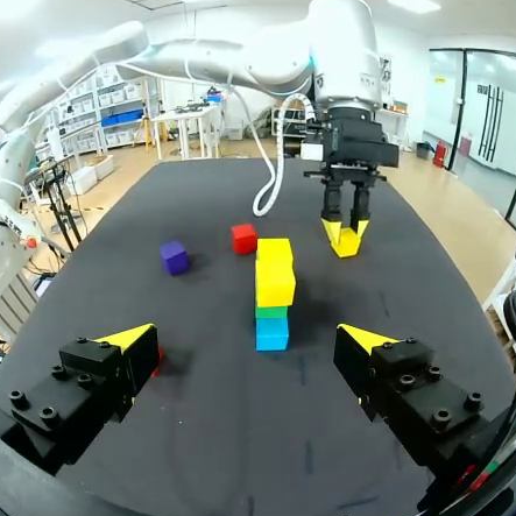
Order the purple cube at [174, 255] and the green cube at [262, 311] by distance to the camera: which is closest?
the green cube
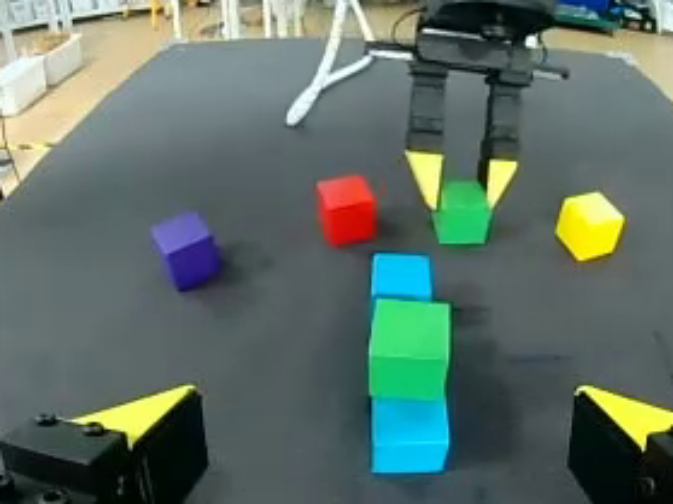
Order the green cube at [408, 331] and the purple cube at [189, 252] by distance to the camera: which is closest?
the green cube
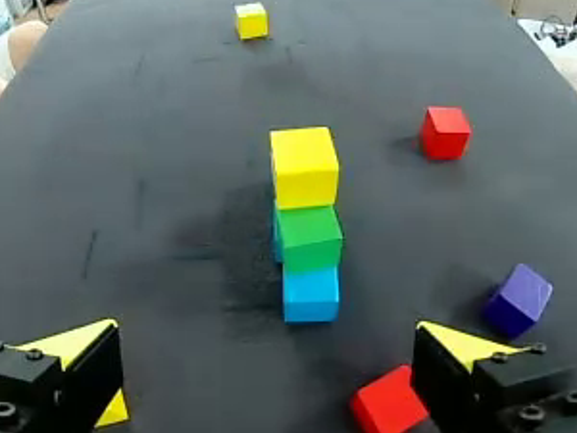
Order the purple cube at [512, 310] and the red cube at [445, 131] by distance to the camera: which is closest?
the purple cube
